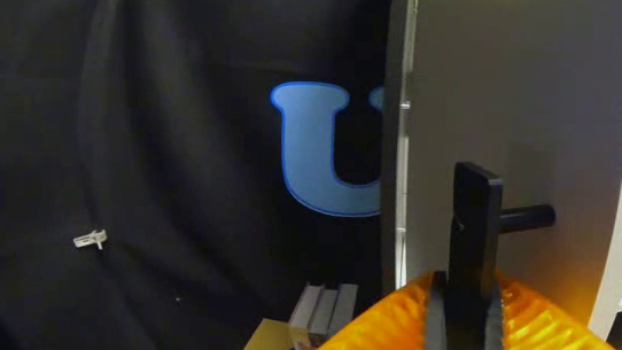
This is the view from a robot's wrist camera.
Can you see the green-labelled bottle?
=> No
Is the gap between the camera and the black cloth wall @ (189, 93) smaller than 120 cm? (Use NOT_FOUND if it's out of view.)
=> Yes
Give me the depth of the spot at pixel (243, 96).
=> 73.5 cm
